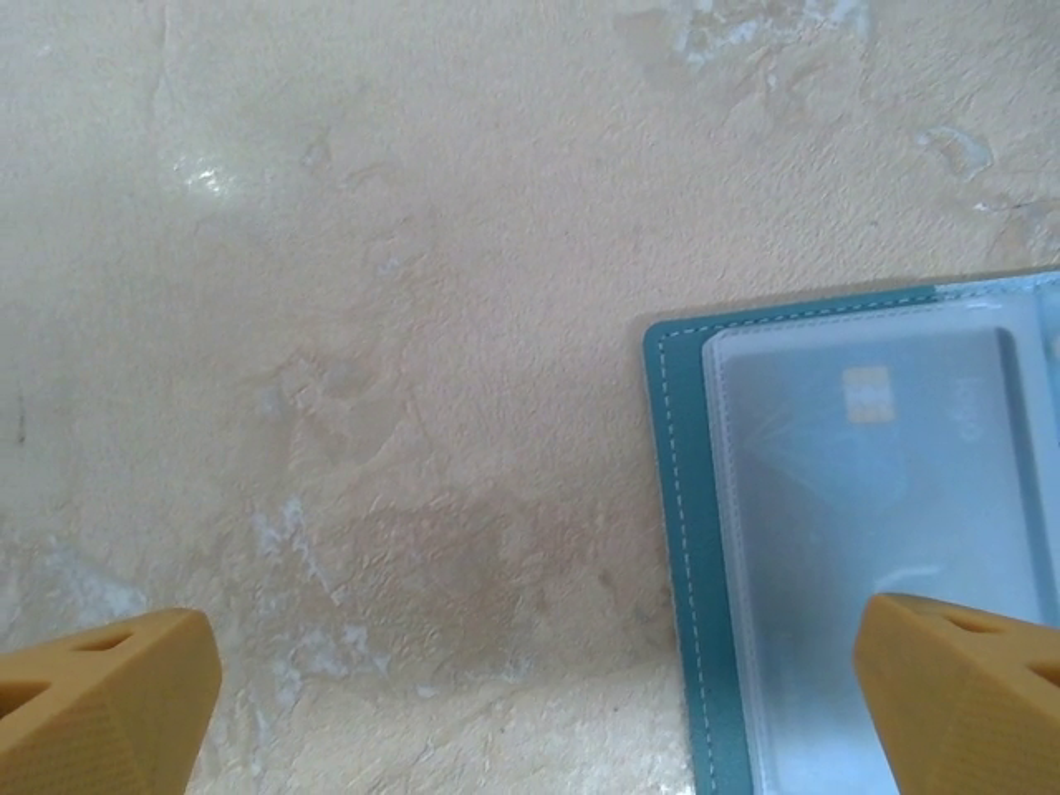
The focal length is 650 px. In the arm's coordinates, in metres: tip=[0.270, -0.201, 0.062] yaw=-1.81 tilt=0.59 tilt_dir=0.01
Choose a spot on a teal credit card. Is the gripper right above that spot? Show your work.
Teal credit card: pixel (855, 446)
Spot straight below the gripper: (564, 575)
Error right in the picture ≈ 0.058 m
Error up in the picture ≈ 0.028 m
Picture right, in the arm's axes = (cos(yaw), sin(yaw)) = (cos(-1.81), sin(-1.81)) = (-0.237, -0.972)
Picture up, in the arm's axes = (-sin(yaw), cos(yaw)) = (0.972, -0.237)
Move = error right · picture right + error up · picture up = 0.058 · (-0.237, -0.972) + 0.028 · (0.972, -0.237) = (0.013, -0.063) m
Goal = tip + move = (0.270, -0.201) + (0.013, -0.063) = (0.283, -0.264) m
Distance to move = √(0.013² + (-0.063)²) = 0.064 m
Lined up (within 0.02 m)? 0.064 ≥ 0.02, so no
